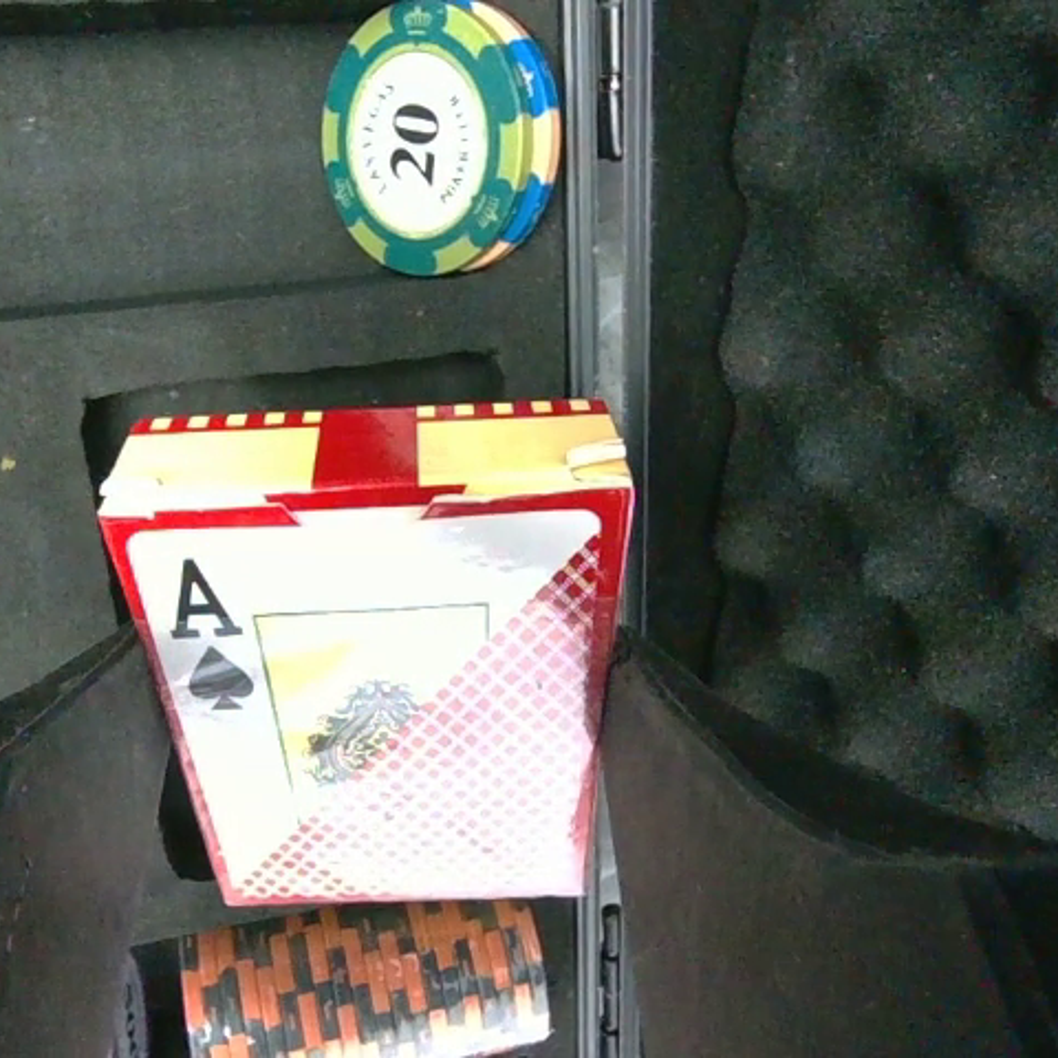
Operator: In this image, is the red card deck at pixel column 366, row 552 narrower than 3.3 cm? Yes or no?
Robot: no
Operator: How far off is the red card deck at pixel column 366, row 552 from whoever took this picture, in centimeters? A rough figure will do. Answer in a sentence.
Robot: The camera is 12 cm from the red card deck at pixel column 366, row 552.
